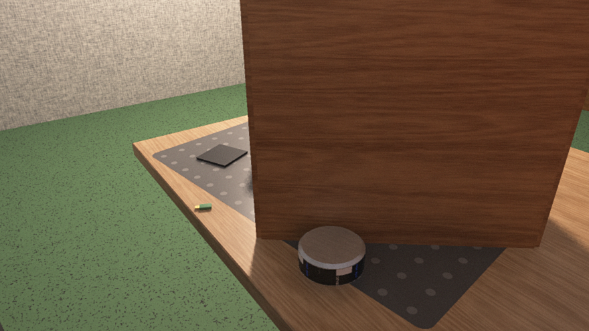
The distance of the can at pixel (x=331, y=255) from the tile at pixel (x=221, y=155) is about 393 mm.
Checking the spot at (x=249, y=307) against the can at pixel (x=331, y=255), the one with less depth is the can at pixel (x=331, y=255).
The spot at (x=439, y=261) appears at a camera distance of 560 mm.
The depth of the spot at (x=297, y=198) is 571 mm.
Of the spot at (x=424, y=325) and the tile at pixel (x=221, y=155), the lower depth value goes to the spot at (x=424, y=325).
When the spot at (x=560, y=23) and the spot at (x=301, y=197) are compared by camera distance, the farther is the spot at (x=301, y=197).
